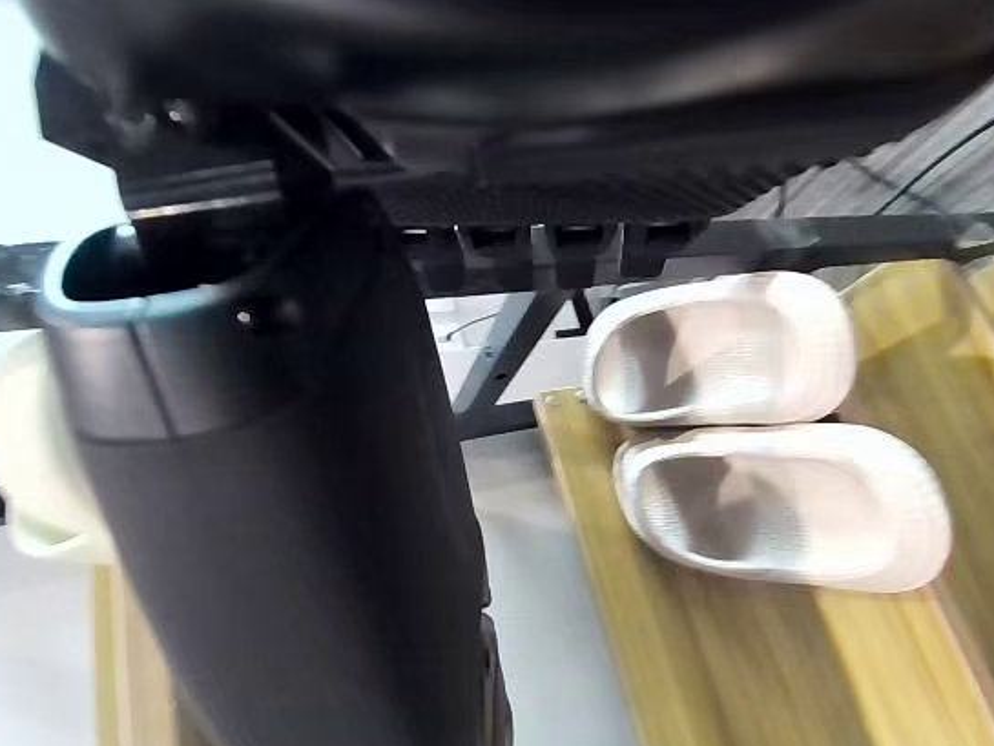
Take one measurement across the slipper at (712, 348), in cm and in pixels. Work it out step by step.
Actual size ~ 16.3 cm
Opposite edges: (586, 348), (854, 348)
Size in pixels = 854 - 586 = 268 px
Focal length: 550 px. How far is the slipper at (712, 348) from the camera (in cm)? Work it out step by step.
Depth = focal length * actual size / size in pixels = 550 * 16.3 / 268 = 33.5 cm
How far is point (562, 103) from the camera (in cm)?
4.8
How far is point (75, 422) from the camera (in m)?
0.047
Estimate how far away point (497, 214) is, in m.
0.068
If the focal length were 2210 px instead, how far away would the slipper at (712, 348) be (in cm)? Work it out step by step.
Depth = focal length * actual size / size in pixels = 2210 * 16.3 / 268 = 134.4 cm
